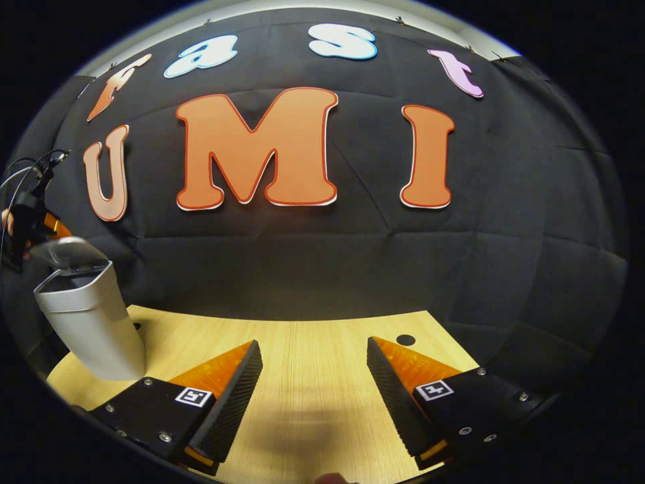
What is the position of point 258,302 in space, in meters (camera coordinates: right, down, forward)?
(-0.181, 0.195, 0.570)

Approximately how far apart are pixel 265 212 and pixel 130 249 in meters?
0.442

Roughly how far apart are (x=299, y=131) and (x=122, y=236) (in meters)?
0.591

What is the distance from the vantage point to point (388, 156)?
1.494 feet

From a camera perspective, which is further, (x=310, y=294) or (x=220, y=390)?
(x=310, y=294)

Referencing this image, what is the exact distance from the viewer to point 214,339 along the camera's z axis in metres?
0.494

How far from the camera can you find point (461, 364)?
39.4 cm

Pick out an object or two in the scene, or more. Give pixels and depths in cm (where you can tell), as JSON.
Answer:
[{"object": "cable", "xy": [22, 170]}, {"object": "white garbage bin", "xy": [87, 319]}, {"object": "light wooden table", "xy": [312, 349], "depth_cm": 50.1}]

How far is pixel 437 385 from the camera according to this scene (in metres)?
0.065

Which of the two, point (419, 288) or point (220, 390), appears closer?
point (220, 390)

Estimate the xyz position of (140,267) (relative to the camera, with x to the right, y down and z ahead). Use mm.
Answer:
(-545, 81, 467)

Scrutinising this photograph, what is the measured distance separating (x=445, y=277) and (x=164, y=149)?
2.999 ft

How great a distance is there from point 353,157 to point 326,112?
5.33 inches

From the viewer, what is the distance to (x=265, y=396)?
0.331 meters

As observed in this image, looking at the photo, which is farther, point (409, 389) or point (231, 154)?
point (231, 154)

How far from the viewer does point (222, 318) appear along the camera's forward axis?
1.923 ft

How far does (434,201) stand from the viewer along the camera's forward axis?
50.9 cm

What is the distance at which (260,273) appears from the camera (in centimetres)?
53.4
